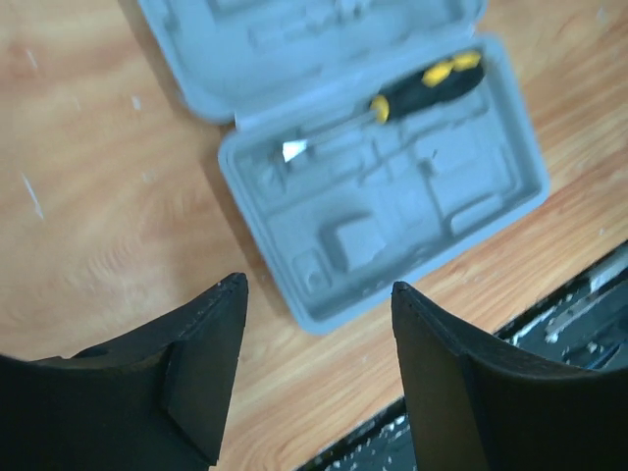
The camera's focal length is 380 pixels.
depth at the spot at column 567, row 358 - 30.6 cm
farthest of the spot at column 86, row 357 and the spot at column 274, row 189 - The spot at column 274, row 189
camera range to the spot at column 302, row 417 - 23.8 cm
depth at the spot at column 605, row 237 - 31.5 cm
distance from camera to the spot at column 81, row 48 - 19.6 cm
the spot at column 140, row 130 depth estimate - 20.6 cm
